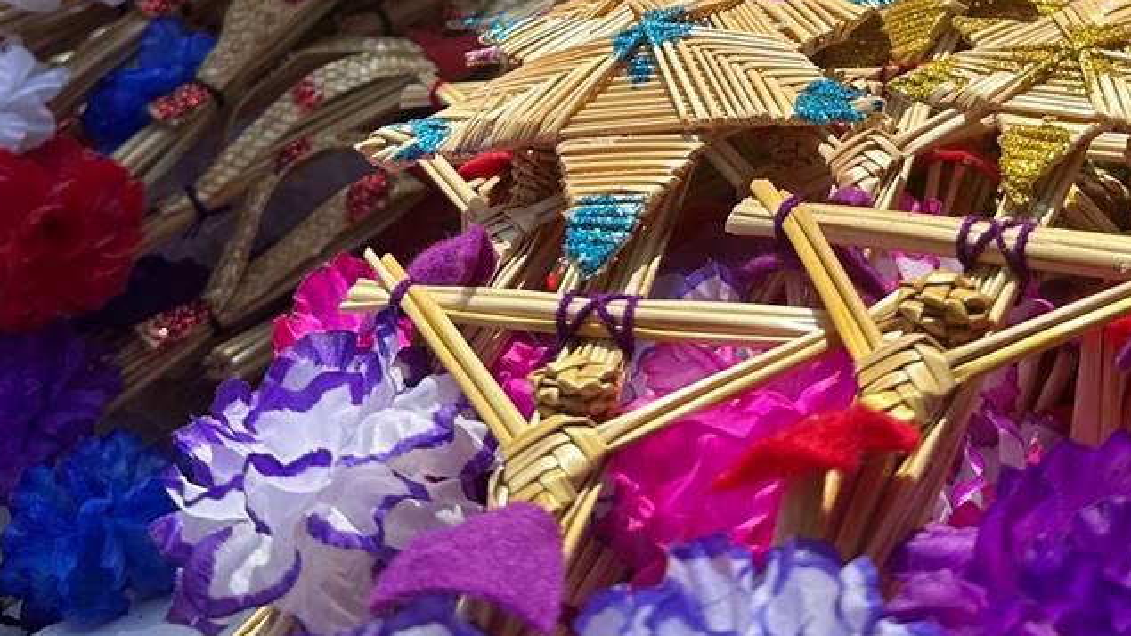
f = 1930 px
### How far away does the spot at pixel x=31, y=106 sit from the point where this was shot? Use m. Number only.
0.665

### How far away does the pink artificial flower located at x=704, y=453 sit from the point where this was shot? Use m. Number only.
0.421

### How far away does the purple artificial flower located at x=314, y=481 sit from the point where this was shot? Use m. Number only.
0.414

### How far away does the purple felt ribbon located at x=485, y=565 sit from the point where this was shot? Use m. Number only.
0.367

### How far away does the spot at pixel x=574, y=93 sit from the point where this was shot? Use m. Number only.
0.471

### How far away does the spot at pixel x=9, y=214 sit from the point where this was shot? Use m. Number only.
0.625

